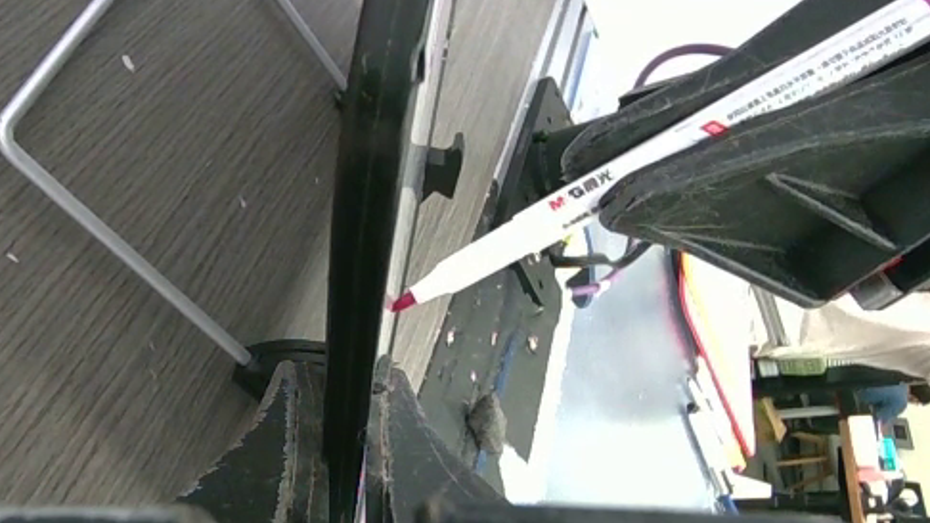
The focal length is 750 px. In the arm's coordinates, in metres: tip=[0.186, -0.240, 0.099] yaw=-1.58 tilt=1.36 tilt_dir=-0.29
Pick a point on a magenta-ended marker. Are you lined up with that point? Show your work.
Magenta-ended marker: at (923, 16)
Where the gripper would land, going straight down: (78, 430)
Error right in the image ≈ 0.059 m
Error up in the image ≈ 0.072 m
Image right, in the arm's axes = (cos(yaw), sin(yaw)) = (cos(-1.58), sin(-1.58)) = (-0.009, -1.000)
Image up, in the arm's axes = (-sin(yaw), cos(yaw)) = (1.000, -0.009)
Move = error right * image right + error up * image up = 0.059 * (-0.009, -1.000) + 0.072 * (1.000, -0.009) = (0.071, -0.060) m
Goal = tip + move = (0.186, -0.240) + (0.071, -0.060) = (0.257, -0.300) m
Length of the move = sqrt(0.071^2 + (-0.060)^2) = 0.093 m
Lined up (within 0.02 m)? 0.093 >= 0.02, so no
